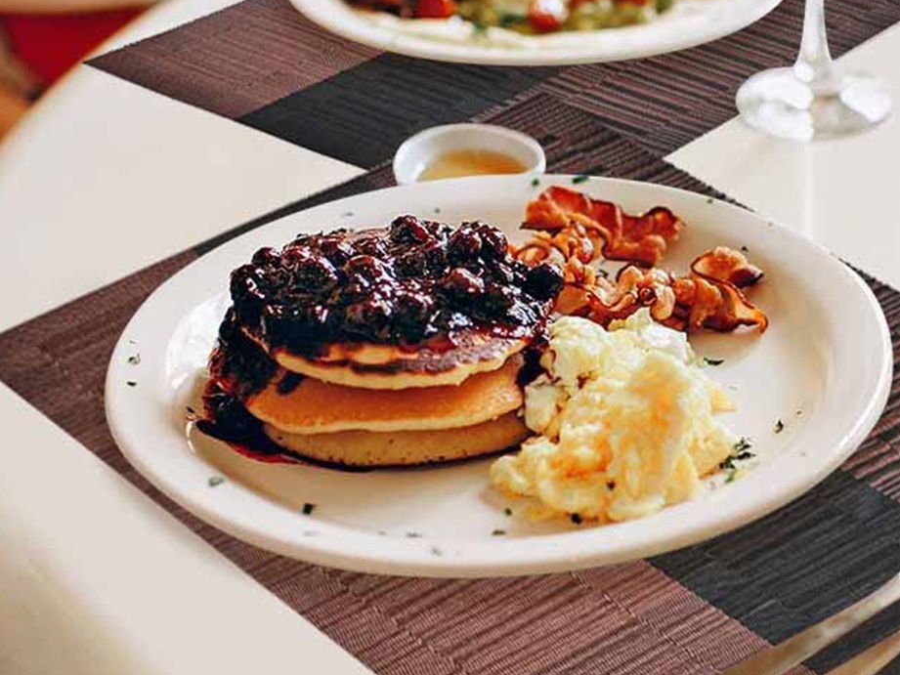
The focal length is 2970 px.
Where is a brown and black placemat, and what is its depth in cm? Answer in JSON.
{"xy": [633, 92], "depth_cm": 136.4}
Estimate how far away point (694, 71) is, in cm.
138.3
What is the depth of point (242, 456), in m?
1.083
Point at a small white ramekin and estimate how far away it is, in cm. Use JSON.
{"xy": [464, 140], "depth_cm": 128.5}
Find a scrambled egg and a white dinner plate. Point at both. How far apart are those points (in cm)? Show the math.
Scrambled egg: at (616, 424), depth ~ 104.6 cm
White dinner plate: at (454, 502), depth ~ 105.9 cm
Offset across the image ~ 6.4 cm
Depth offset = 105.9 - 104.6 = 1.3 cm
Straight-line distance = sqrt(offset across the image**2 + depth offset**2) = sqrt(6.4**2 + 1.3**2) = 6.5 cm
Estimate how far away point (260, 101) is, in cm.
138.4
